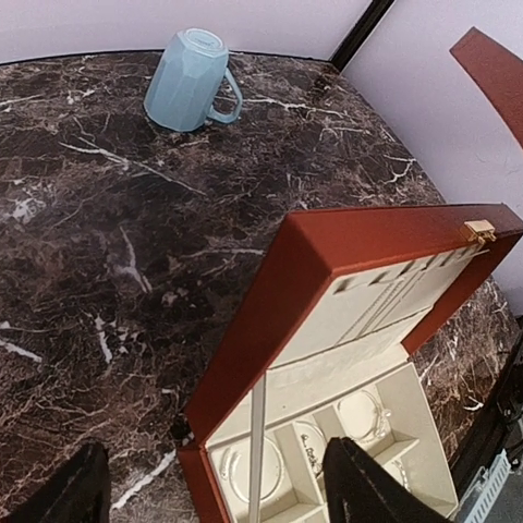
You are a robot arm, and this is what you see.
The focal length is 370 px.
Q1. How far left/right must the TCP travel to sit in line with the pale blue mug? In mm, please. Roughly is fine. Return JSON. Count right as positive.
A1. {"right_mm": -24}

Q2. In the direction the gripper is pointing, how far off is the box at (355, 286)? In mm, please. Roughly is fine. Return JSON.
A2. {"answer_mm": 90}

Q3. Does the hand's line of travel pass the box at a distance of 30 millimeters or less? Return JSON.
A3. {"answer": false}

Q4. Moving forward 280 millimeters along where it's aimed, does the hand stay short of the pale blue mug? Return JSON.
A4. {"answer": true}

